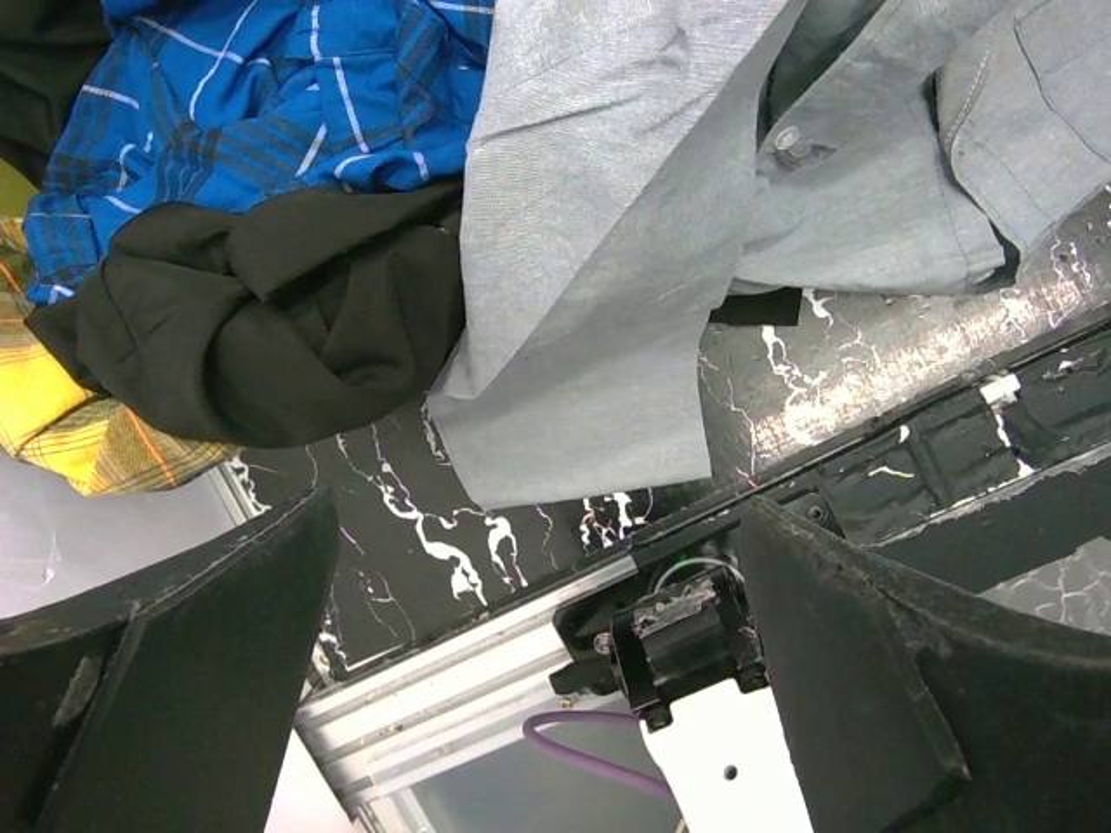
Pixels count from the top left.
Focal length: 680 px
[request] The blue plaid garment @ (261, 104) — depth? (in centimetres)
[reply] Looks like 36.0 centimetres.
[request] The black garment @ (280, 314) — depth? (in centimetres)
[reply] Looks like 27.6 centimetres.
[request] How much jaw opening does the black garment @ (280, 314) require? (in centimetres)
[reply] Around 9.8 centimetres across.
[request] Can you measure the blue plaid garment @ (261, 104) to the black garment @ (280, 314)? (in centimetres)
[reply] 15.7 centimetres or so.
